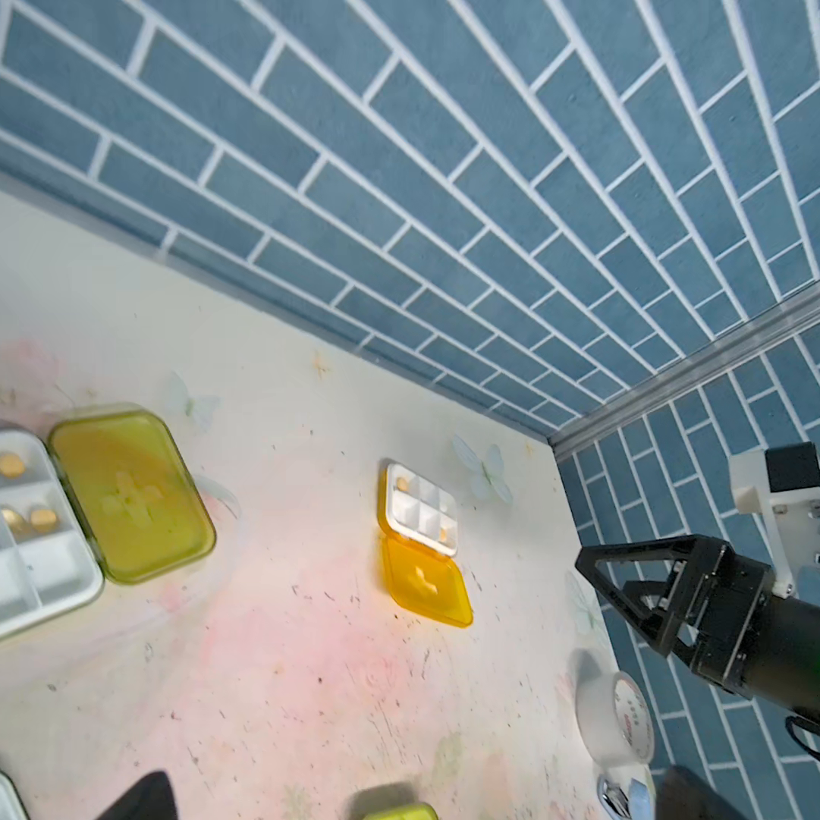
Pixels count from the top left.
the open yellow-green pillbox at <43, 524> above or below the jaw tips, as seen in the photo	above
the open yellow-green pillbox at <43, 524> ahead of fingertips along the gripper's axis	6.9 inches
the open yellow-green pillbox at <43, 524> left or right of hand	left
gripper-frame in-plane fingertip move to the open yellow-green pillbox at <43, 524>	left: 7.9 inches, then down: 2.1 inches
